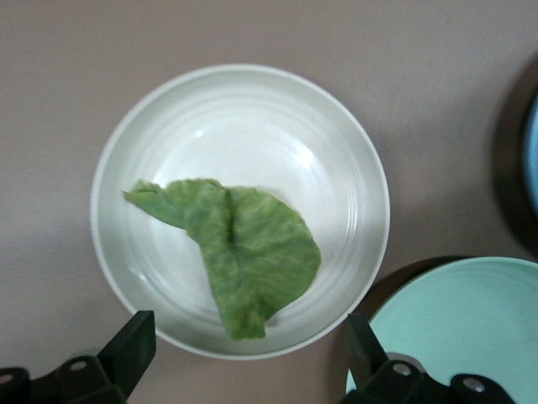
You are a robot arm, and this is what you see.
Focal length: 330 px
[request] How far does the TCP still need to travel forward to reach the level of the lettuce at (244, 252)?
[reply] About 2.6 inches along the axis.
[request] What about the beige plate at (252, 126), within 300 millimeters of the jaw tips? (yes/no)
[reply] Yes.
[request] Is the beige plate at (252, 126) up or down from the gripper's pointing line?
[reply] Move up.
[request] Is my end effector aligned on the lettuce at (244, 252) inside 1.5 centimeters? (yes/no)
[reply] No.
